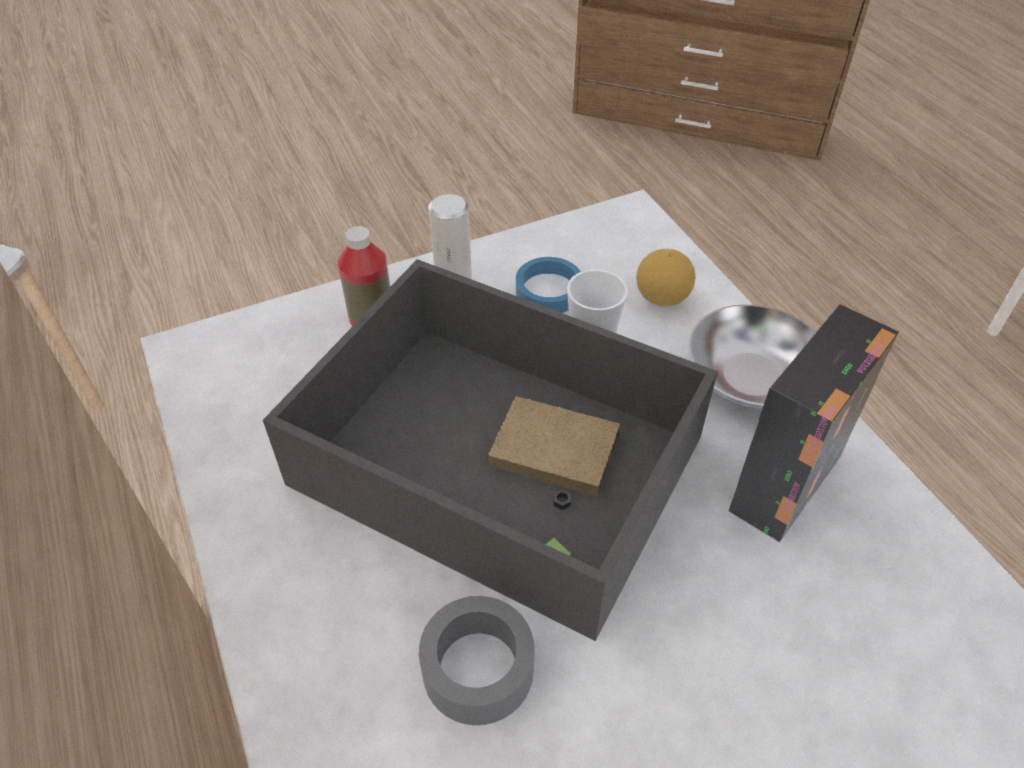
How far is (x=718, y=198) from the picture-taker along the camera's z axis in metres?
2.60

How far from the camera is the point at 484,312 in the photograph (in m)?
1.08

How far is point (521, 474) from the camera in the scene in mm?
1009

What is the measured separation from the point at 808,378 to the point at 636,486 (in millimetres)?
254

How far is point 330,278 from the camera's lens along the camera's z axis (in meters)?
2.37

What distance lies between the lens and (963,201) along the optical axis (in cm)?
259.0

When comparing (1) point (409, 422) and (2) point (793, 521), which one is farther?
(1) point (409, 422)

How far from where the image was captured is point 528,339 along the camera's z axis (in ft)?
3.51

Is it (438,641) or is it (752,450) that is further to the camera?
(752,450)

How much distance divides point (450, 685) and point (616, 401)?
1.367 ft

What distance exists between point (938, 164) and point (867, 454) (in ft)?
6.79

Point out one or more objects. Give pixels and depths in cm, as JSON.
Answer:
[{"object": "bottle", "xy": [362, 272], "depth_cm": 109.7}]

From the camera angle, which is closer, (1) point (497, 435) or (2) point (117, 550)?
(1) point (497, 435)

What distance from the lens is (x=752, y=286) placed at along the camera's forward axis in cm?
234.1

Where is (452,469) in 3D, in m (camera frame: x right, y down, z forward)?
(-0.070, 0.101, 1.017)

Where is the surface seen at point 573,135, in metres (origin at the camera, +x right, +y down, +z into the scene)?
(0.202, -0.816, 2.832)

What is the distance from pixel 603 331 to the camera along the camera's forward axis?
3.291ft

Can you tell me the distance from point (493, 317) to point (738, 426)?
331mm
